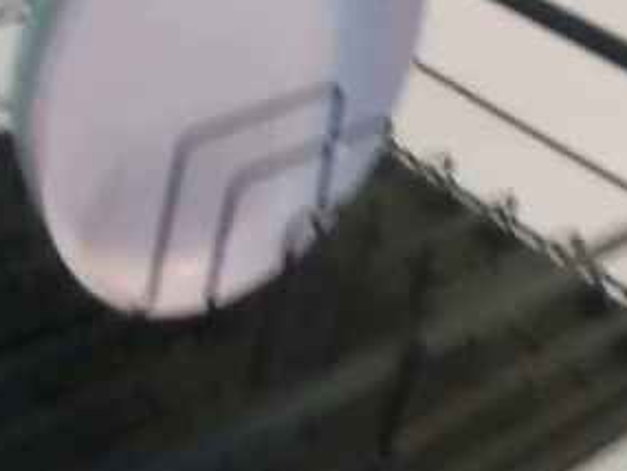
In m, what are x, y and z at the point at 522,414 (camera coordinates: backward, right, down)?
(-0.514, 0.080, 0.069)

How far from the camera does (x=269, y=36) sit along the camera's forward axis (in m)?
0.486

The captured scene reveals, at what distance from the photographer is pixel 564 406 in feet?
1.706

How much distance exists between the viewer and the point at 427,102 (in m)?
0.784

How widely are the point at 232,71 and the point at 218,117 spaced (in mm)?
17

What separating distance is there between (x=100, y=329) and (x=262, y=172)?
90 millimetres

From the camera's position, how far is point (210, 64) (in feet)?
1.550

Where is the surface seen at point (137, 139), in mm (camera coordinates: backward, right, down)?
(-465, -61, -33)

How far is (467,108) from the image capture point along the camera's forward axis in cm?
78.0

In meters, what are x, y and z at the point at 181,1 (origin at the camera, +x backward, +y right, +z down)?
(-0.452, -0.044, -0.078)

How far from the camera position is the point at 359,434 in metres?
0.489

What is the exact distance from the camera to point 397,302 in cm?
55.9

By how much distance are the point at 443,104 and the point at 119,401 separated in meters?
0.356

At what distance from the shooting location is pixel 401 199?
632mm

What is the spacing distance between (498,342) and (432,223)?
0.083 metres

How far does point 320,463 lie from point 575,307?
154mm

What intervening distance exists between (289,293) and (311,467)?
0.335 ft

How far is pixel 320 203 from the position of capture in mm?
528
